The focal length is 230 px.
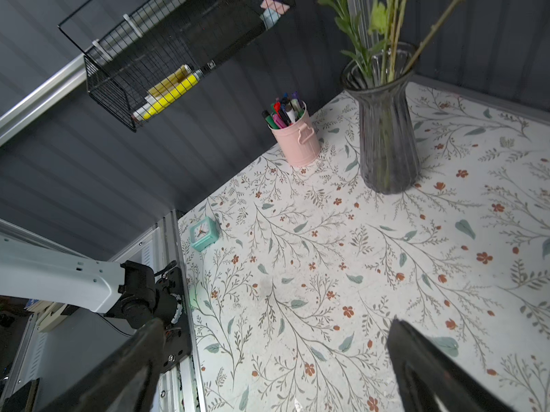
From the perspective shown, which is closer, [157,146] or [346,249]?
[346,249]

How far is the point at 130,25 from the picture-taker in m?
0.435

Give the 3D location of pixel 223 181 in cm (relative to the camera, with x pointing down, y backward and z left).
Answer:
(-7.3, -73.8, 16.4)

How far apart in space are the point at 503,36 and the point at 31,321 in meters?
1.359

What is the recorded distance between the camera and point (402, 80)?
0.887 feet

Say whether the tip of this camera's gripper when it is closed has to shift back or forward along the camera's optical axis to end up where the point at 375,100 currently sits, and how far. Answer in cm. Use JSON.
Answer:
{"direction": "forward", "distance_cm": 20.1}

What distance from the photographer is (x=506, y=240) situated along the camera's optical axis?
31.4 cm

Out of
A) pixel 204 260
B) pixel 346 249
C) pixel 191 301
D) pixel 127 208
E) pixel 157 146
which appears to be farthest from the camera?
pixel 127 208

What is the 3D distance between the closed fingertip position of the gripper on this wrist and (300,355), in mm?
309

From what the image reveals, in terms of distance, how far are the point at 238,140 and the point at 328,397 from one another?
58.8 centimetres

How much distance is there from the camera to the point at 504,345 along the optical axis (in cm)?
26.5

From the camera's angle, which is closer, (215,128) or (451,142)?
(451,142)

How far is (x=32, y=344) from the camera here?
671 mm

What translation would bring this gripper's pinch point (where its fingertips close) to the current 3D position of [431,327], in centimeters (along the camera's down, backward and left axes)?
(10.0, -20.8, -20.5)

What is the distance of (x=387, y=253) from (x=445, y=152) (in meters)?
0.218

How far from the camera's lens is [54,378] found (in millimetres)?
559

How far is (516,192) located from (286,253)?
14.84 inches

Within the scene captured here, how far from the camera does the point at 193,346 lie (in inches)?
17.51

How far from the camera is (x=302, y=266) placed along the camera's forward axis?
1.415 ft

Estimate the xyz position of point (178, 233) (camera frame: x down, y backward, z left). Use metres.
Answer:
(0.070, -0.652, 0.269)

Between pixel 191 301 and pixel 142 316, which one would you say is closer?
pixel 142 316

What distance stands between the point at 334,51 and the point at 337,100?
0.131 metres

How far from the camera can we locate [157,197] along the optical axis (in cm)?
68.2

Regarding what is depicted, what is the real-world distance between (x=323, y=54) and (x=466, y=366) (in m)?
0.690

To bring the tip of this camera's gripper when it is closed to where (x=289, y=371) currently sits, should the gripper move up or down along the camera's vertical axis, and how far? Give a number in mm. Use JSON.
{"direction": "down", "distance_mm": 183}

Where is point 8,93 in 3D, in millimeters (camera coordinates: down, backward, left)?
(-198, -441, 502)

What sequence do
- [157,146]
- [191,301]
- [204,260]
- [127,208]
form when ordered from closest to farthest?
[191,301] → [204,260] → [157,146] → [127,208]
